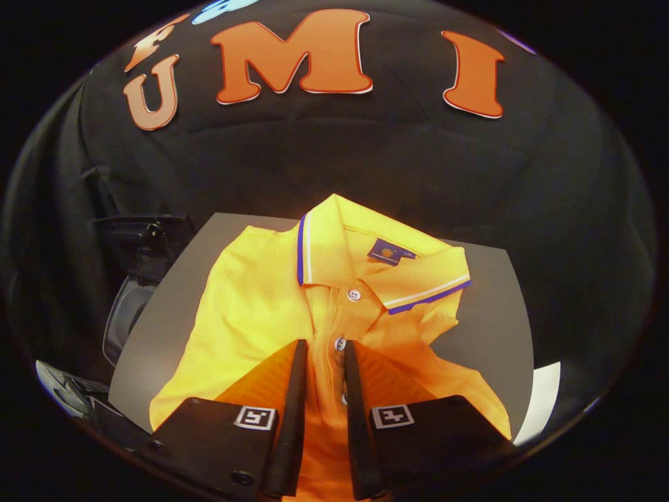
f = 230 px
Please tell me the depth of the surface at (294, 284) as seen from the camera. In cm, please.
Roughly 17.3cm.
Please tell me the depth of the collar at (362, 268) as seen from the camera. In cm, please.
Roughly 19.7cm.
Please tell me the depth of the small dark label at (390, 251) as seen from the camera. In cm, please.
Roughly 21.6cm.
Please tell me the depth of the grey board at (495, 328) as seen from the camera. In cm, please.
Roughly 18.1cm.
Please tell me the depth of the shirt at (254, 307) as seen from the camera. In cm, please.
Roughly 15.9cm.
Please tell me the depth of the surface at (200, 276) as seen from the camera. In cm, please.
Roughly 21.8cm.
